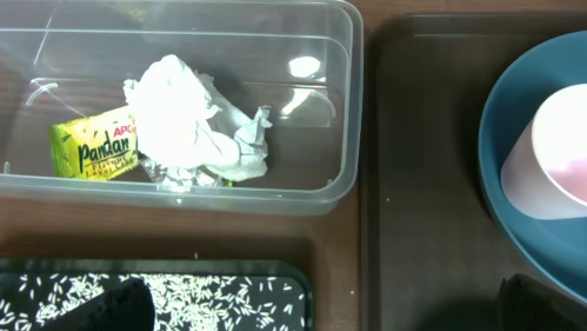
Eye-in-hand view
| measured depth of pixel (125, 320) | 86mm |
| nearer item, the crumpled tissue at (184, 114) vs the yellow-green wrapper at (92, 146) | the crumpled tissue |
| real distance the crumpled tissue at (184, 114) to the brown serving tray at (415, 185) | 178mm |
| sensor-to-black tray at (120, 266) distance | 302mm |
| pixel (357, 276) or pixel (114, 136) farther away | pixel (114, 136) |
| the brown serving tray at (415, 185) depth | 292mm |
